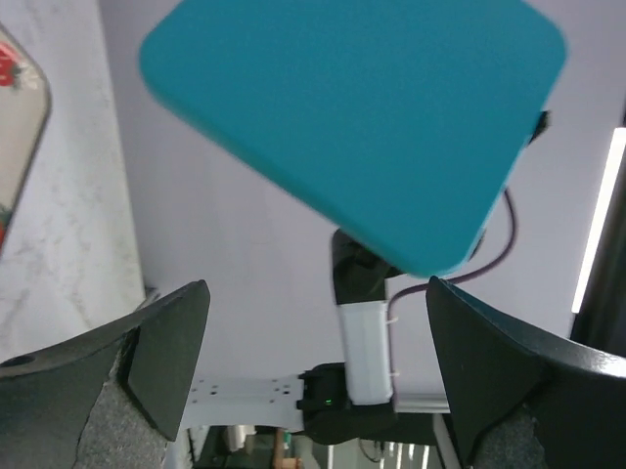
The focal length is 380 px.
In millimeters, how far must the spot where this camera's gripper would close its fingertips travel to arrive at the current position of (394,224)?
46

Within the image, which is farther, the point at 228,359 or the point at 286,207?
the point at 228,359

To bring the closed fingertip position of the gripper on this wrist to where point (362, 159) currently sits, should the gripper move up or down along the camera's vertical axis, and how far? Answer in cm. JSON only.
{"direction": "up", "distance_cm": 5.2}

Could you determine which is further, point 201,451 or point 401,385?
point 401,385

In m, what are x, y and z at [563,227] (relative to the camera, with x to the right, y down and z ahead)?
(0.536, -0.019, 0.831)

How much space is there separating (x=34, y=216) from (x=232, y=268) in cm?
38.9

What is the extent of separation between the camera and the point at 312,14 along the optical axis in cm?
16.8

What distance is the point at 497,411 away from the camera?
0.089 m

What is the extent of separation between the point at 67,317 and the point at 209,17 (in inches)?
22.72

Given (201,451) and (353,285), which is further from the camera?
(201,451)

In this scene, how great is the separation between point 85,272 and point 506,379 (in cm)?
68.7

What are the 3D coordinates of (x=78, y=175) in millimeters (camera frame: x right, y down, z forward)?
(-382, -97, 605)

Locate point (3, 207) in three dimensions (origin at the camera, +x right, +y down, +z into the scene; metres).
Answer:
(-0.378, -0.034, 0.455)

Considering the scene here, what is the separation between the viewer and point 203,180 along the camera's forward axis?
75.7 cm

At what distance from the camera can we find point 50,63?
537 millimetres

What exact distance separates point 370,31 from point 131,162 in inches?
26.94

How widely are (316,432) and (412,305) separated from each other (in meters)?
0.460

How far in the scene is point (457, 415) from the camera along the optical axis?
115 millimetres

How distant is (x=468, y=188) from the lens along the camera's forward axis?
0.178 m

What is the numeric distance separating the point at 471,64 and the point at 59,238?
0.593 metres

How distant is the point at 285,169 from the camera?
0.513 feet

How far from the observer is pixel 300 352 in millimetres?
922

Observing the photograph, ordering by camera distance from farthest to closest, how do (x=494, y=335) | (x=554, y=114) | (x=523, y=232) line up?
(x=523, y=232), (x=554, y=114), (x=494, y=335)

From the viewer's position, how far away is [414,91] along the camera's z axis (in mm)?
177

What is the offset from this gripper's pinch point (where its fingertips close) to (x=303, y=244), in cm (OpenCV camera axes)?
(-3.0, 0.0, 66.7)

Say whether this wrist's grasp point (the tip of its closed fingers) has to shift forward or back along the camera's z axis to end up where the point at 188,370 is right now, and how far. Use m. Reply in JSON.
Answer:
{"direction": "back", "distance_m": 0.022}

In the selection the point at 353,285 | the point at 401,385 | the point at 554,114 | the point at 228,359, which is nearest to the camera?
the point at 353,285
